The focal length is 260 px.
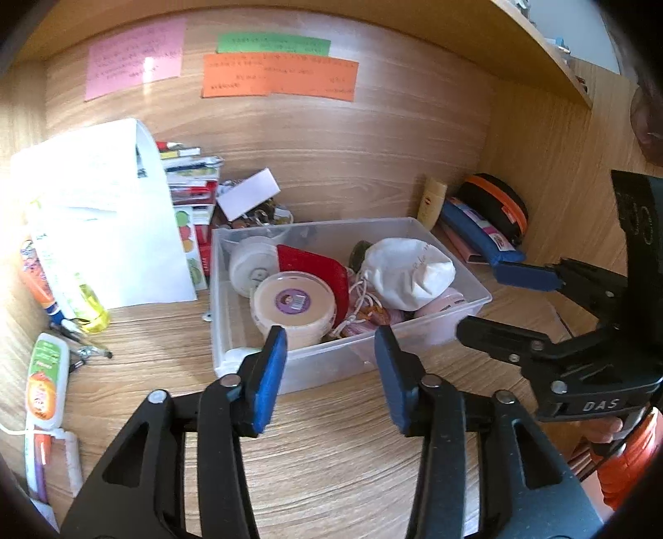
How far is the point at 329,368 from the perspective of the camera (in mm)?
206

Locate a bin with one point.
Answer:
(419,226)

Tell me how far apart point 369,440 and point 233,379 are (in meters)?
0.17

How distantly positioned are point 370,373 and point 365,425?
0.187 ft

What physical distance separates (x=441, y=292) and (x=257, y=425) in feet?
0.76

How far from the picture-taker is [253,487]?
141 millimetres

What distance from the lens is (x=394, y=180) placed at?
47.6 cm

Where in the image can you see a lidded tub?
(293, 305)

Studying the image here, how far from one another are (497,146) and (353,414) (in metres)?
0.60

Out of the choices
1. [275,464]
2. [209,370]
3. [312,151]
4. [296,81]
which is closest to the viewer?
[275,464]

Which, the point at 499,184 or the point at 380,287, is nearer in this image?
the point at 380,287

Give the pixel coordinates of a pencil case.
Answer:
(477, 232)

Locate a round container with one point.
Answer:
[253, 265]

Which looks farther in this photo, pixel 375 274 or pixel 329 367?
pixel 375 274

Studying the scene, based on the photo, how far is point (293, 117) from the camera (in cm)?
34.2

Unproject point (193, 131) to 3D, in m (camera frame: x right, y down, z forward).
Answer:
(-0.181, -0.192, 0.266)

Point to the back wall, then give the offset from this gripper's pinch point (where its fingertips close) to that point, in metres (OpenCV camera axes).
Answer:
(332,137), offset (0.006, -0.267, 0.257)

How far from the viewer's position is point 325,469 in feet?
0.54

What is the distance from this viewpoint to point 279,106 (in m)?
0.32

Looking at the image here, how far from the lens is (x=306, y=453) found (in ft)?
0.57

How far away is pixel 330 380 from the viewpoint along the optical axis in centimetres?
22.7

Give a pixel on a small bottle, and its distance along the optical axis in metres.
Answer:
(432, 201), 0.450 metres

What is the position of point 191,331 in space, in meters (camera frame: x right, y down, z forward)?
(-0.150, 0.062, 0.245)
